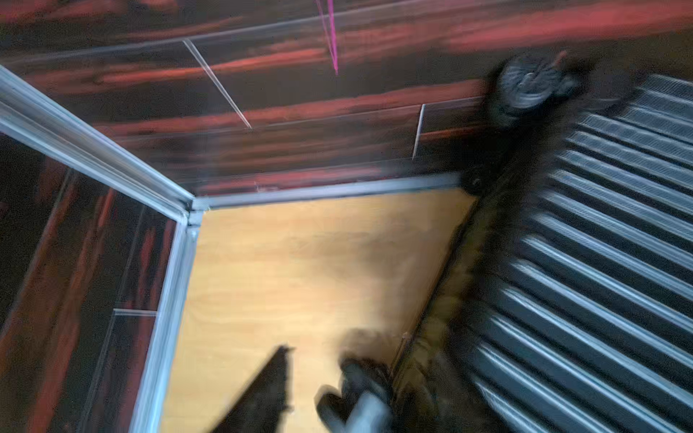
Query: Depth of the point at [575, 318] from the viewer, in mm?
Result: 164 millimeters
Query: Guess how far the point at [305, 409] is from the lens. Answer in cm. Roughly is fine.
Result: 33 centimeters
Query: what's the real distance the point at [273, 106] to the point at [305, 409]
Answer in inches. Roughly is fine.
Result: 15 inches
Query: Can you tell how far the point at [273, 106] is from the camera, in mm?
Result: 291 millimeters
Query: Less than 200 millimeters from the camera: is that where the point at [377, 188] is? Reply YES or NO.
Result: NO
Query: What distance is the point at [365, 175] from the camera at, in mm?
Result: 430 millimeters
